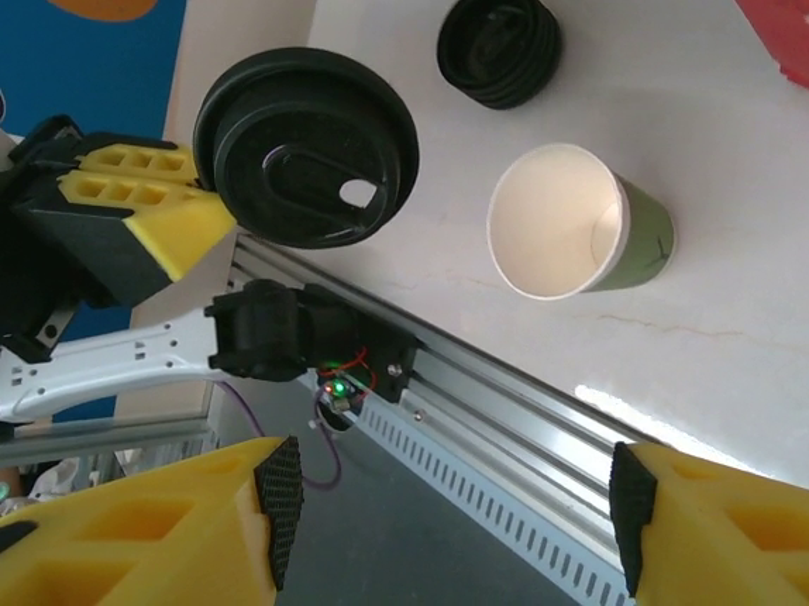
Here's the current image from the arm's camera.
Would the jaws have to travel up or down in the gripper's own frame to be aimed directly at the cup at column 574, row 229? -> Down.
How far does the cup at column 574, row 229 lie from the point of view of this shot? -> 0.393 m.
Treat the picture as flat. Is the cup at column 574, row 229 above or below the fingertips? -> Above.
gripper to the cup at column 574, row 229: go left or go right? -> Right.
